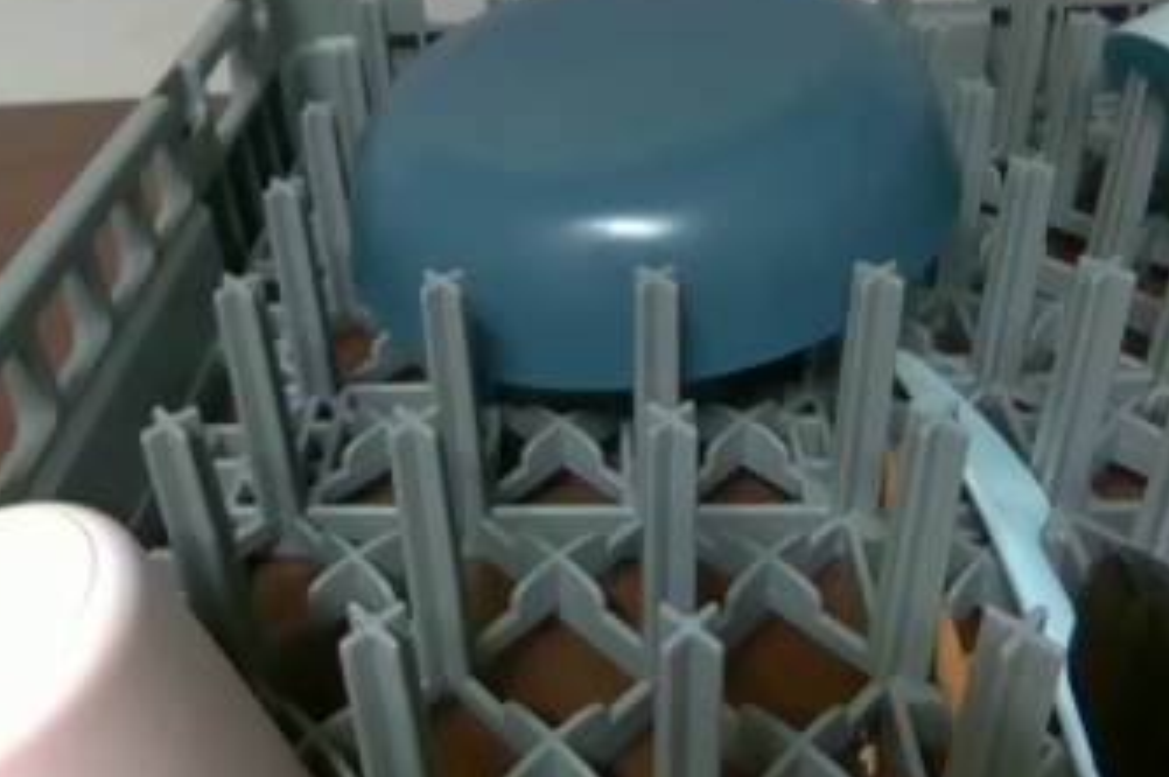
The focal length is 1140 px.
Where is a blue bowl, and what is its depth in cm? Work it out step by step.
Pixel: (680, 120)
Edge pixels: (355, 237), (942, 120)
Size in the image = √((942 - 355)² + (237 - 120)²) = 599 px
Physical size ≈ 17.3 cm
Depth = focal length × physical size / size in the image = 1140 × 17.3 / 599 = 32.9 cm
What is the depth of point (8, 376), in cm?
28.3
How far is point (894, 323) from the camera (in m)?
0.275
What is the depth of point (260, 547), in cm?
32.3
